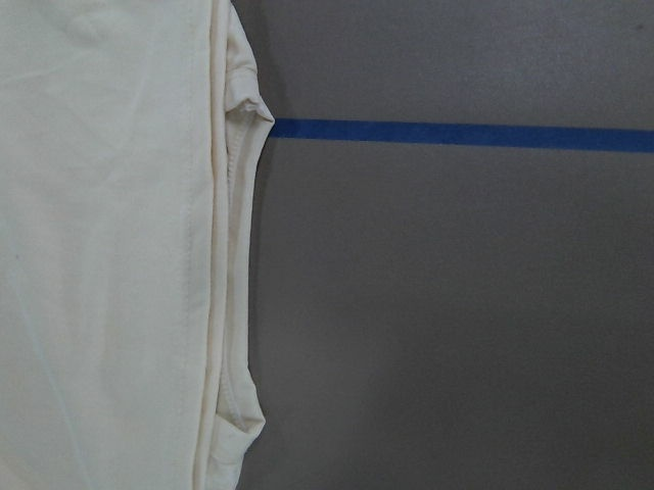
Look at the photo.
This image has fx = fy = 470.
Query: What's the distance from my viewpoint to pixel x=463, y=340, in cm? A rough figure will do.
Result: 22 cm
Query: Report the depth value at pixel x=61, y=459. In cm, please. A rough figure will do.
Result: 24 cm
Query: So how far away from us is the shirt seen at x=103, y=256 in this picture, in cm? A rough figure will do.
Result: 25 cm
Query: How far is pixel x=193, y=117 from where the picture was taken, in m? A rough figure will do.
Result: 0.24 m
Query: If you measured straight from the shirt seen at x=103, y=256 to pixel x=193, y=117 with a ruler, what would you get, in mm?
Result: 88 mm
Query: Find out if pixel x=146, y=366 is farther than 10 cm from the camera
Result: yes
